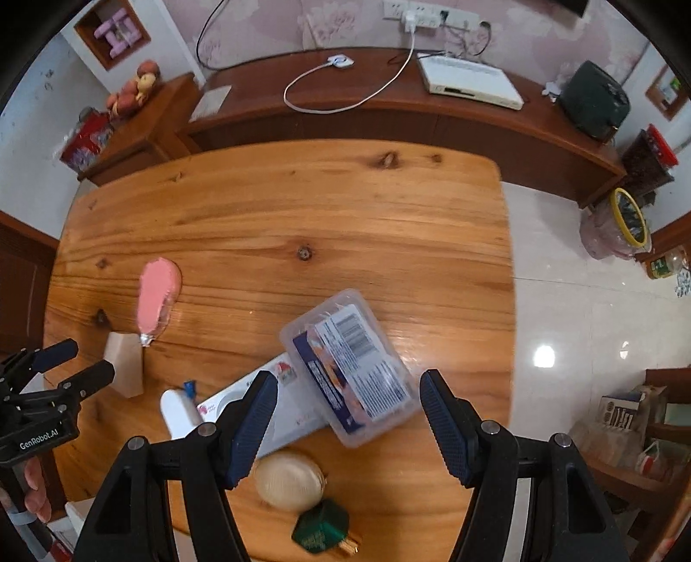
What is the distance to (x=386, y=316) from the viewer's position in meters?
0.187

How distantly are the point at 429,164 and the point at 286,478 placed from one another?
0.904 feet

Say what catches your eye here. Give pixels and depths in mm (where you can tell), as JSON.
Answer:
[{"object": "tape roll", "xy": [128, 368], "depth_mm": 168}, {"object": "blue cap", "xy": [190, 389], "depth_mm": 180}, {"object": "clear plastic box", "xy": [350, 368]}, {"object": "dark sideboard", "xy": [389, 117], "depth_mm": 624}, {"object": "tiled floor", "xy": [583, 324]}]

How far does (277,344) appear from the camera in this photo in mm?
187

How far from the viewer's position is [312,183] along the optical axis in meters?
0.208

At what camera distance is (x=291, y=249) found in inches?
7.84

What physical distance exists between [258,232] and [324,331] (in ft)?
0.352

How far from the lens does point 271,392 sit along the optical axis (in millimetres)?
100

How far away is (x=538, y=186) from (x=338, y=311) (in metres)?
1.168

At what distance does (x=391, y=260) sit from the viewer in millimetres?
193

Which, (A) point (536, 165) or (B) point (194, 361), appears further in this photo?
(A) point (536, 165)

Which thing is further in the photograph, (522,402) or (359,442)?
(522,402)

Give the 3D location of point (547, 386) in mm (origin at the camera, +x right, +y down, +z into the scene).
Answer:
(725, 296, 747)

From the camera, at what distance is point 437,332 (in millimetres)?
183

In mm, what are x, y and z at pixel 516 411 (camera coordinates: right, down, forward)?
(584, 370, 749)

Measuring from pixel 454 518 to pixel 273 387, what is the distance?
19.2cm

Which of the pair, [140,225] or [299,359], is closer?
[299,359]

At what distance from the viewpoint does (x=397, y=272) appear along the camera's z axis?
19.1cm
